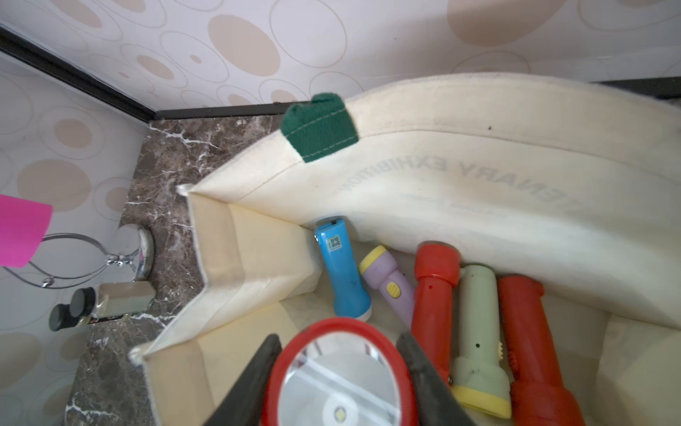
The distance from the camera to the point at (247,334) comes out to 20.3 cm.
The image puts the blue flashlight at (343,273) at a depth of 27.2 cm.
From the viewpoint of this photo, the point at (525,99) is 10.0 cm away.
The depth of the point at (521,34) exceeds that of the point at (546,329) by 4.4 cm.
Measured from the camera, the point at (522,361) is 20.5 cm away.
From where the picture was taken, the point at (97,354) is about 50.5 cm away.
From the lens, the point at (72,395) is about 51.3 cm away.
